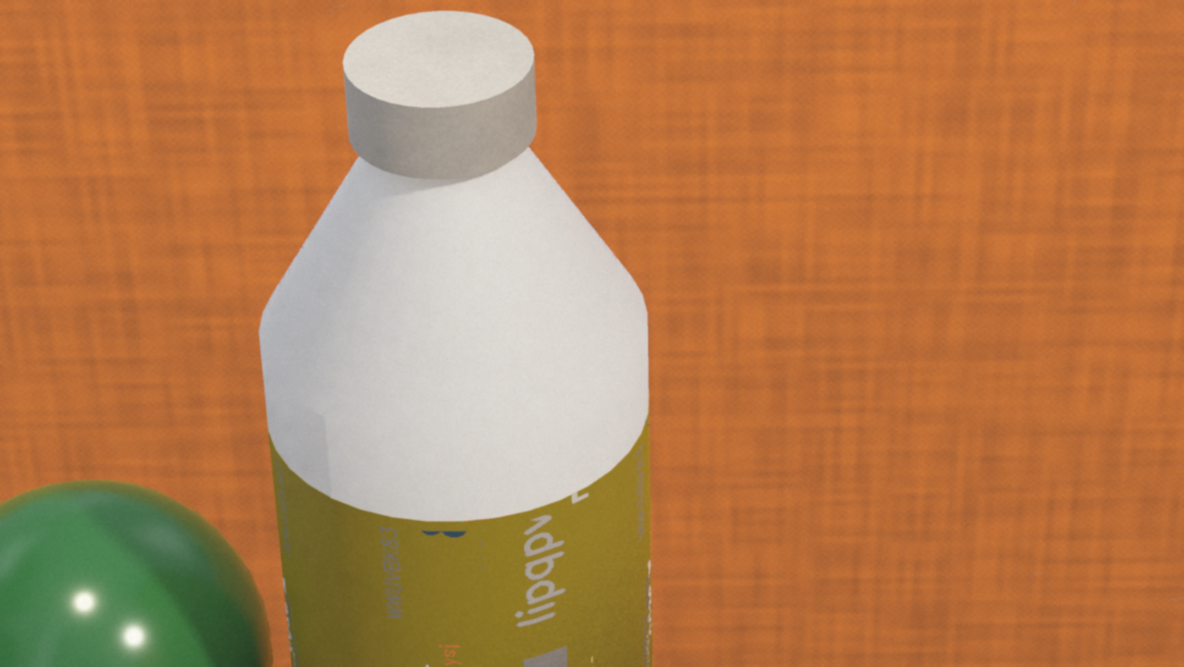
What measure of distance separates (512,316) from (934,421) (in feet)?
1.463

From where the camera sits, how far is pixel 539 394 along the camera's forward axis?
503 mm

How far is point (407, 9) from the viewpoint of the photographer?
85.4cm

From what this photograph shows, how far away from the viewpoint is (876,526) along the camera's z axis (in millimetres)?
955

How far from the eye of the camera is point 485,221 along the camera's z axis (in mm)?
499

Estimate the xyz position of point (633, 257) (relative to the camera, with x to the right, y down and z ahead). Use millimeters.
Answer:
(12, -21, 899)

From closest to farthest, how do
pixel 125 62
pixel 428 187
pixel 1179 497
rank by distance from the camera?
pixel 428 187 → pixel 125 62 → pixel 1179 497

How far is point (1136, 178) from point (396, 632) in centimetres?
41.2

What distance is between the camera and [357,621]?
0.528 m

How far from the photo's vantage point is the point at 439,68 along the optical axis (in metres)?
0.495

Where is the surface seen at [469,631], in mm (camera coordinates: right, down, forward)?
(-20, 49, 523)

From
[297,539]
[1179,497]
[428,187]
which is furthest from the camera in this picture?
[1179,497]

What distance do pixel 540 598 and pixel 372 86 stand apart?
0.091m

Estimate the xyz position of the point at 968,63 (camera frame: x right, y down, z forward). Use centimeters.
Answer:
(10.2, -7.3, 86.2)

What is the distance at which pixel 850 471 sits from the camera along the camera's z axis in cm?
94.3

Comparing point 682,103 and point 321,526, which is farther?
point 682,103

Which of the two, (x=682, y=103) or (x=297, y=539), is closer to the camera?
(x=297, y=539)

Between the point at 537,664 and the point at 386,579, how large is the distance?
3.1 cm

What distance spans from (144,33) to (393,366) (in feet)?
1.245

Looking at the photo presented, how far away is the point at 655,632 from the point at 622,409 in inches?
18.47

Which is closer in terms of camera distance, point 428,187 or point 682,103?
point 428,187

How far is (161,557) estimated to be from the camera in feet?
1.847

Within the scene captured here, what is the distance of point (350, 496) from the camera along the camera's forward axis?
51.3 cm
